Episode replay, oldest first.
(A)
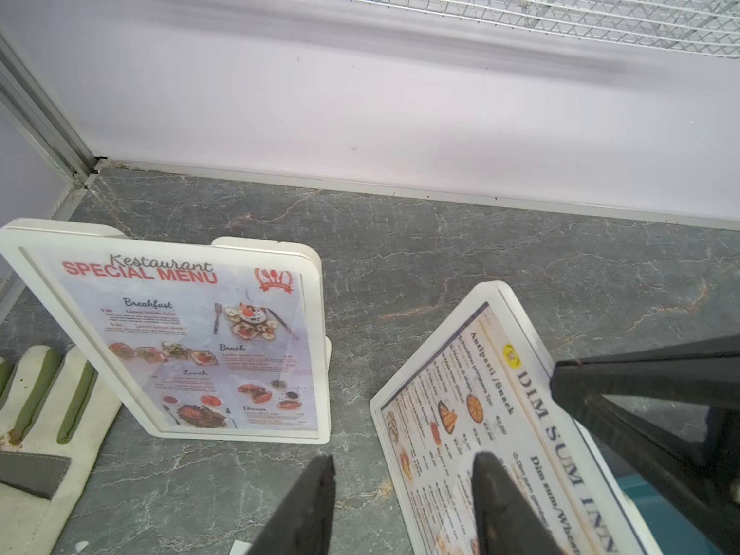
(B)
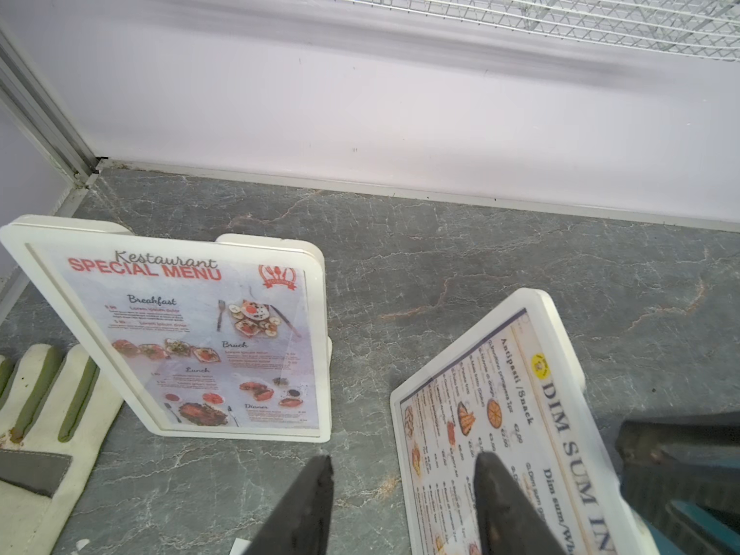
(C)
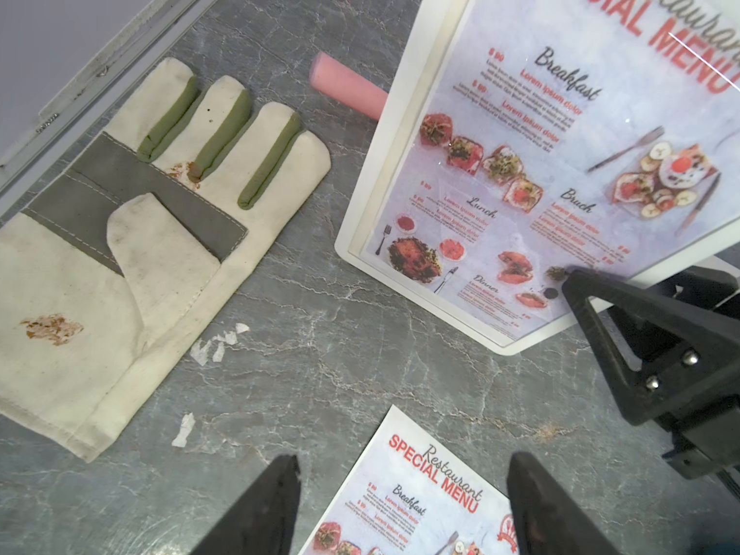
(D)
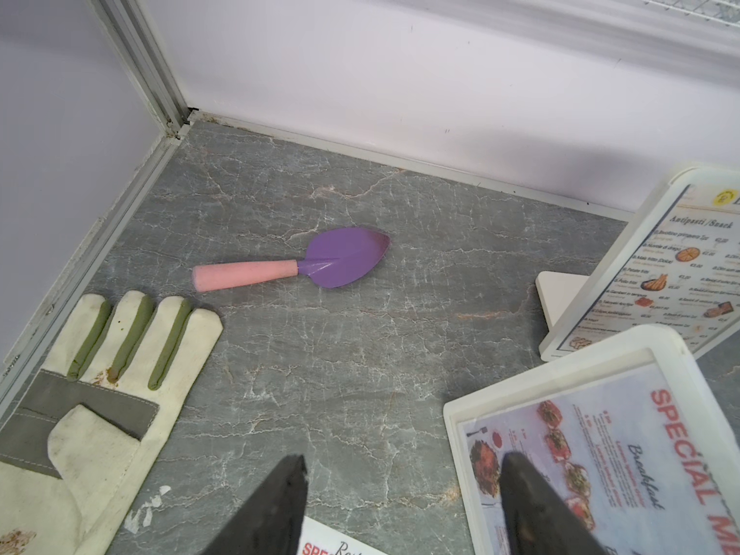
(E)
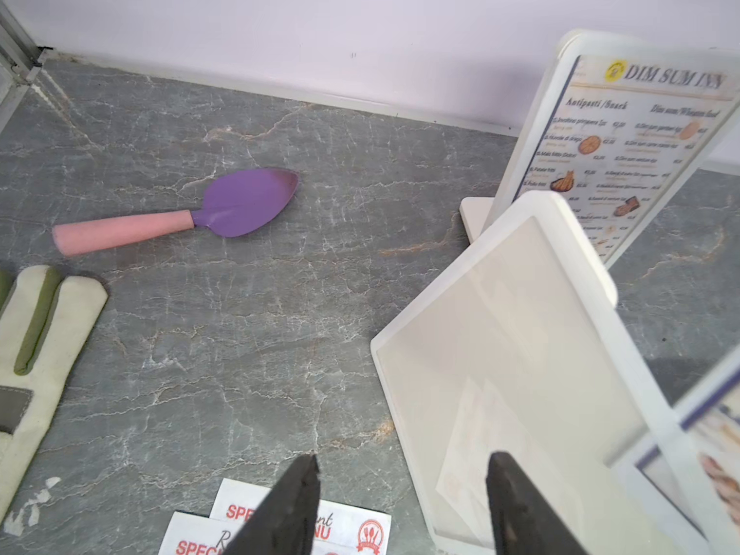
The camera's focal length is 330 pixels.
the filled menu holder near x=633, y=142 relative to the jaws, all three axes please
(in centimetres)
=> Approximately 18.5 centimeters right, 6.8 centimeters up and 21.4 centimeters forward.
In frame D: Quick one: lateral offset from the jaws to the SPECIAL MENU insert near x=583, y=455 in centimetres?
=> Looks like 10.7 centimeters right.
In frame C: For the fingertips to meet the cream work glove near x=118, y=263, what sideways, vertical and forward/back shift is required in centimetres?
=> 18.6 centimeters left, 0.2 centimeters up and 14.0 centimeters forward in the gripper frame.
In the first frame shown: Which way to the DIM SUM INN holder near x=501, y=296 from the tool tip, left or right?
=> Hmm, right.
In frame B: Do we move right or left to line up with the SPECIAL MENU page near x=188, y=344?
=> The answer is left.
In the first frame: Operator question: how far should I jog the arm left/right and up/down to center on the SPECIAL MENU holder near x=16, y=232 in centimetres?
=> Roughly 19.7 centimeters left and 3.5 centimeters up.
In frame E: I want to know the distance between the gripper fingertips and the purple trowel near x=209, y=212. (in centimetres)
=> About 33.8 centimeters straight-line.
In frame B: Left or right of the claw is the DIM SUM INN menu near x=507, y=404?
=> I'm going with right.
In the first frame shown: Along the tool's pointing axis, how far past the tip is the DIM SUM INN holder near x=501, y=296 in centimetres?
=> That'd be 9.5 centimeters.
